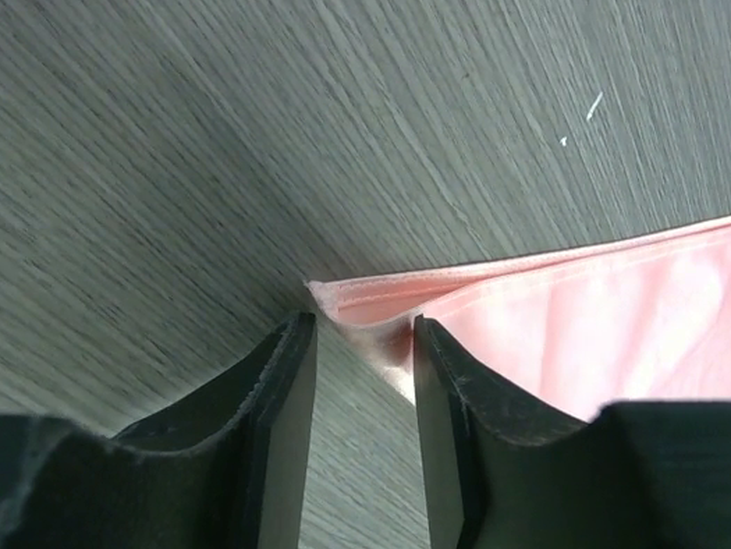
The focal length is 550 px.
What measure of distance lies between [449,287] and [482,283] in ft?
0.05

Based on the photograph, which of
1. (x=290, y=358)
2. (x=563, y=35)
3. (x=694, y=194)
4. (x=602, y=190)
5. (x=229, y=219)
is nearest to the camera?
(x=290, y=358)

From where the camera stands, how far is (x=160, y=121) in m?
0.12

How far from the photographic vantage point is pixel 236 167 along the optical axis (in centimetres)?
13.1

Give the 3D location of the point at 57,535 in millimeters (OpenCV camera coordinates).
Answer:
(-19, 16, 34)

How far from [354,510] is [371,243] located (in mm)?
94

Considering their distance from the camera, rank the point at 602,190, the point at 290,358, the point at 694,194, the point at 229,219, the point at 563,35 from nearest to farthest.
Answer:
the point at 290,358
the point at 229,219
the point at 563,35
the point at 602,190
the point at 694,194

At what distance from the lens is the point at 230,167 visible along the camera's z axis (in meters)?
0.13

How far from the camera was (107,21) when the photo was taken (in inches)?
4.31

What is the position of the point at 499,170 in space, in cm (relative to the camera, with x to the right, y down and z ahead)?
(4.3, -3.3, 17.4)

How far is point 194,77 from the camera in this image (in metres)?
0.12

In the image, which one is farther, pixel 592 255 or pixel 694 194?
pixel 694 194

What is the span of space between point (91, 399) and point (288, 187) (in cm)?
7.0

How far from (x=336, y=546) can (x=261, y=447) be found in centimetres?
13.0

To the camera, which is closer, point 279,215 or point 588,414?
point 279,215

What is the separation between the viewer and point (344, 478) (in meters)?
0.18

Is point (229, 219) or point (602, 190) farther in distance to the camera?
point (602, 190)

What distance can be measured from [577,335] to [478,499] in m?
0.17

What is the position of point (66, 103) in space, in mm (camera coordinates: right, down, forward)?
(-61, -35, 110)

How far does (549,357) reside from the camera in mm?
213

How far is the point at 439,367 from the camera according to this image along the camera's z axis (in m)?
0.10

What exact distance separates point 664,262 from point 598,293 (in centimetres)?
4.2

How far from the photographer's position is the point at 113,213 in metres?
0.12
